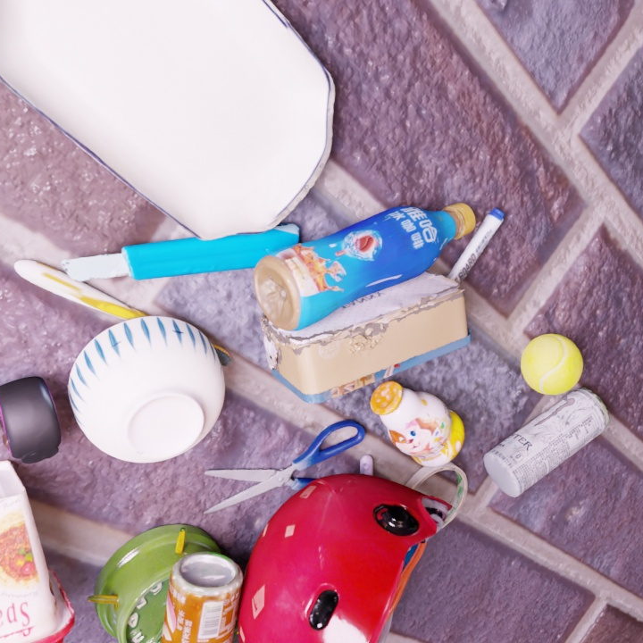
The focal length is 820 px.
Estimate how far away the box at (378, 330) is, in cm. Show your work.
Opposite edges: (267, 363), (465, 307)
Physical size ≈ 17.8 cm
Size in the image = √((465 - 267)² + (363 - 307)²) = 206 px
Depth = focal length × physical size / size in the image = 820 × 17.8 / 206 = 70.9 cm
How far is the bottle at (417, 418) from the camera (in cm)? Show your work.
Opposite edges: (377, 386), (455, 457)
Physical size ≈ 10.2 cm
Size in the image = √((455 - 377)² + (457 - 386)²) = 105 px
Depth = focal length × physical size / size in the image = 820 × 10.2 / 105 = 79.7 cm
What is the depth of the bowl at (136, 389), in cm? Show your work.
Opposite edges: (67, 389), (224, 389)
Physical size ≈ 11.9 cm
Size in the image = 224 - 67 = 157 px
Depth = focal length × physical size / size in the image = 820 × 11.9 / 157 = 62.2 cm
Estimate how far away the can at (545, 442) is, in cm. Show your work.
Opposite edges: (494, 481), (601, 401)
Physical size ≈ 15.2 cm
Size in the image = √((601 - 494)² + (481 - 401)²) = 134 px
Depth = focal length × physical size / size in the image = 820 × 15.2 / 134 = 93.0 cm
